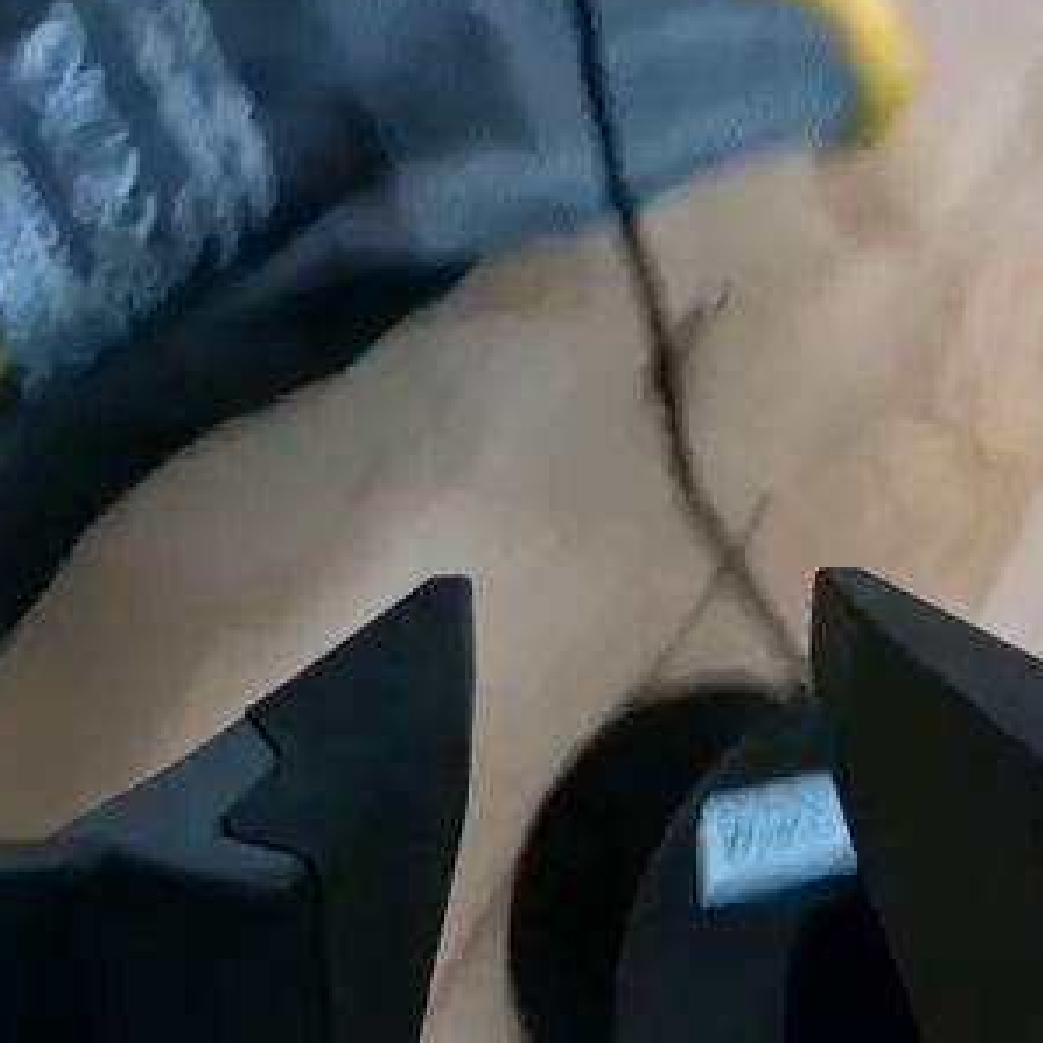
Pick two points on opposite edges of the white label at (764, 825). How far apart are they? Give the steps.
True size: about 1.6 cm
Opposite edges: (755, 786), (780, 891)
Apparent size = sqrt((780 - 755)^2 + (891 - 786)^2) = 108 px
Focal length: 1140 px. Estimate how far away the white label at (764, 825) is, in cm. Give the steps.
Depth = focal length * true size / apparent size = 1140 * 1.6 / 108 = 16.9 cm
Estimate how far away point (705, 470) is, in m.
0.172
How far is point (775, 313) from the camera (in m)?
0.180
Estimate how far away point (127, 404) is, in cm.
12.3
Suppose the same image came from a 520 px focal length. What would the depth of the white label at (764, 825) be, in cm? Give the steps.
Depth = focal length * true size / apparent size = 520 * 1.6 / 108 = 7.7 cm
